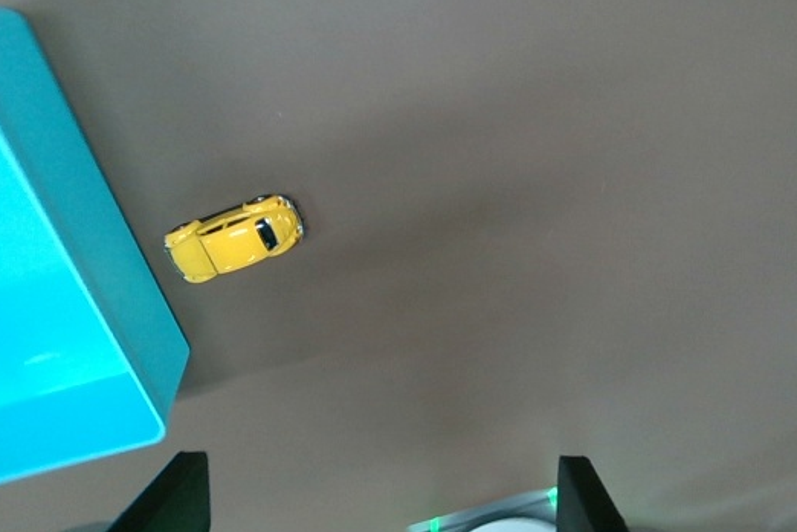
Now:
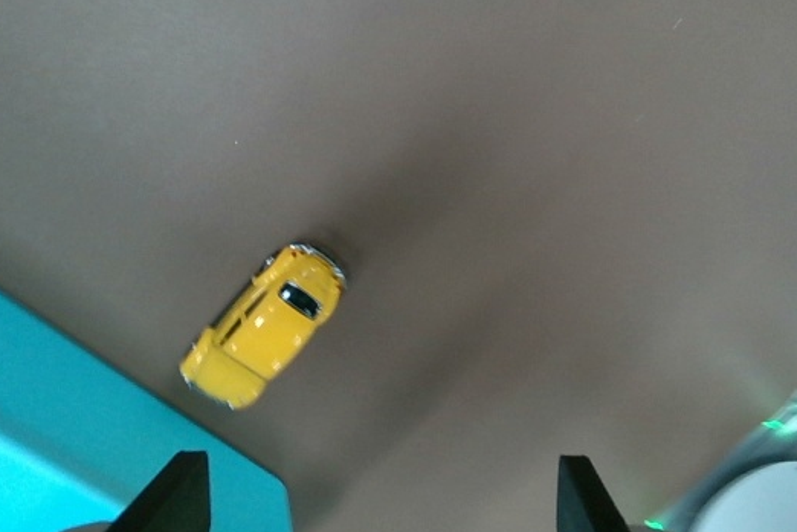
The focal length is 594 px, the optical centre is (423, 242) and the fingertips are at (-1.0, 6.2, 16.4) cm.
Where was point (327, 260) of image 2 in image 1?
[297, 217]
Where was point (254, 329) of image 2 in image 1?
[227, 236]
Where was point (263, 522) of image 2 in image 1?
[166, 369]
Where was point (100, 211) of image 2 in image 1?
[170, 111]
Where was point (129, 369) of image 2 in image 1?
[131, 218]
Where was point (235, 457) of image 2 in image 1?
[168, 314]
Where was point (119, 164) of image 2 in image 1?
[199, 89]
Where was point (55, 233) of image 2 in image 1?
[134, 109]
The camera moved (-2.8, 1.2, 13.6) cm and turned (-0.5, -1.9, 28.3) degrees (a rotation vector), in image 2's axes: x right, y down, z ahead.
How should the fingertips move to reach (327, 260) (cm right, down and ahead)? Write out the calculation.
Same point in image 1: (297, 217)
Lens distortion: small, but there's too little parallax to triangulate reliably
Estimated depth: about 34.8 cm
Right of the camera = (x - centre x) * depth / focal length = (327 - 423) * 34.8 / 594 = -5.6 cm
Down from the camera = (y - centre y) * depth / focal length = (260 - 242) * 34.8 / 594 = 1.1 cm
Offset = (right, down, depth) - fingertips = (-5.6, 1.1, 34.8) - (-1.0, 6.2, 16.4) = (-4.6, -5.1, 18.4) cm
Would the fingertips close on that exact spot? no
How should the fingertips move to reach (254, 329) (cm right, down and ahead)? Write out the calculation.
Same point in image 1: (227, 236)
Lens distortion: small, but there's too little parallax to triangulate reliably
Estimated depth: about 32.3 cm
Right of the camera = (x - centre x) * depth / focal length = (254 - 423) * 32.3 / 594 = -9.2 cm
Down from the camera = (y - centre y) * depth / focal length = (329 - 242) * 32.3 / 594 = 4.7 cm
Offset = (right, down, depth) - fingertips = (-9.2, 4.7, 32.3) - (-1.0, 6.2, 16.4) = (-8.2, -1.5, 15.9) cm
Would the fingertips close on that exact spot? no
